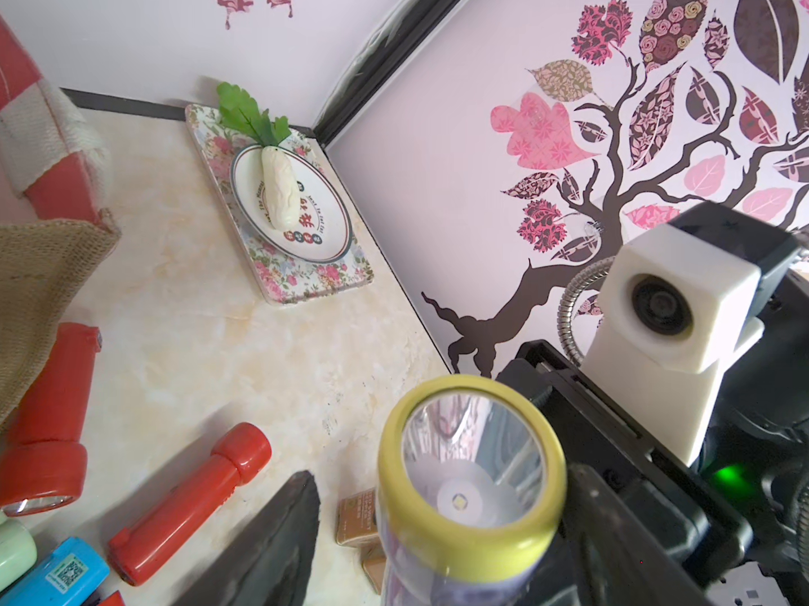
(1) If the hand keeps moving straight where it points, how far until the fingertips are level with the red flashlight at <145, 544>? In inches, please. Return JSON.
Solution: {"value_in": 3.8}
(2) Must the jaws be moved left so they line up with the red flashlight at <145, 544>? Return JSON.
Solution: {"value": true}
